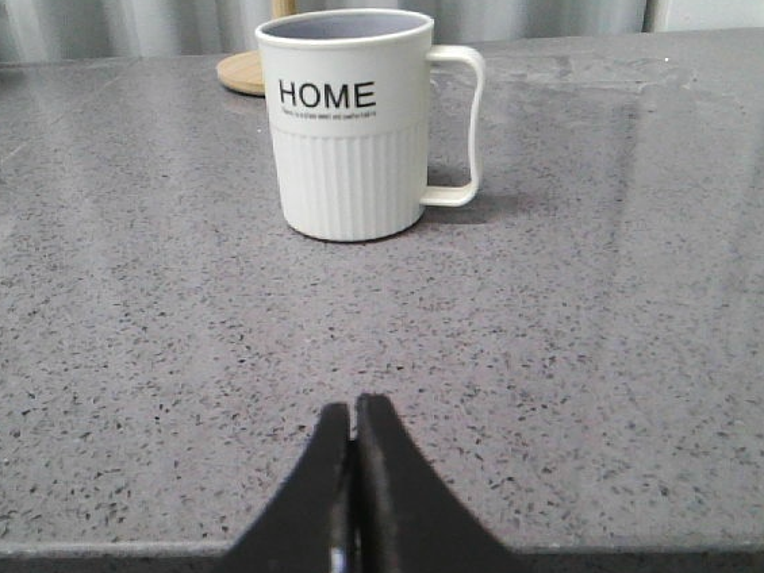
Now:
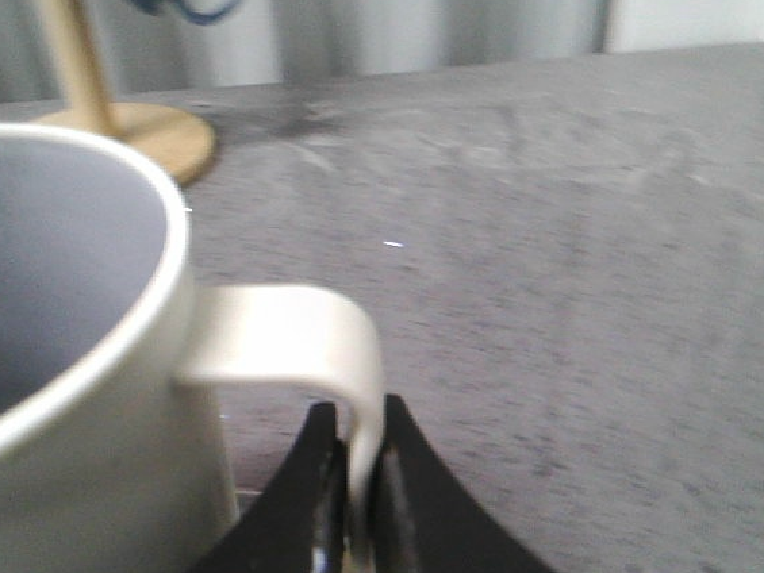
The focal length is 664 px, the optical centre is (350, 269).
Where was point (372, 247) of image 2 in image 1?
[461, 110]
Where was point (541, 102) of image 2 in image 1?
[588, 54]
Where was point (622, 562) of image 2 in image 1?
[578, 197]
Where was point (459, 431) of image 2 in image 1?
[503, 165]
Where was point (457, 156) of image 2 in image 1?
[522, 77]
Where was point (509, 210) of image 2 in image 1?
[551, 98]
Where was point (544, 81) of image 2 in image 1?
[594, 45]
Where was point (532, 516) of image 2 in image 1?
[536, 186]
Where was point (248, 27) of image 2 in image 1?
[379, 8]
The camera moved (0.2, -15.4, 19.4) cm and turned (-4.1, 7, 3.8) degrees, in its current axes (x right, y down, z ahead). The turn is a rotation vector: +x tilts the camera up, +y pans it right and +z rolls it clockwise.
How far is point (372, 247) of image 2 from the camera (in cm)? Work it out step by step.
In image 1: (461, 110)
Lens distortion: small
Corrected for the turn = (461, 110) rotated by (4.1, -7, -3.8) degrees = (368, 57)
Parallax in y = 57 − 247 = -190 px
Pixels from centre = 57 − 269 = -212 px
Depth = (focal length × move down − pixels from centre × move ahead) ÷ parallax = (664 × (-15.4) − (-212) × 19.4) ÷ (-190) = (-10225.6 − (-4112.8)) ÷ (-190) = -6112.8 ÷ (-190) = 32.2 cm
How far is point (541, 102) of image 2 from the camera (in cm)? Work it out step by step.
In image 1: (588, 54)
Lens distortion: small
Corrected for the turn = (588, 54) rotated by (4.1, -7, -3.8) degrees = (489, -4)
Parallax in y = -4 − 102 = -106 px
Pixels from centre = -4 − 269 = -273 px
Depth = (focal length × move down − pixels from centre × move ahead) ÷ parallax = (664 × (-15.4) − (-273) × 19.4) ÷ (-106) = (-10225.6 − (-5296.2)) ÷ (-106) = -4929.4 ÷ (-106) = 46.5 cm
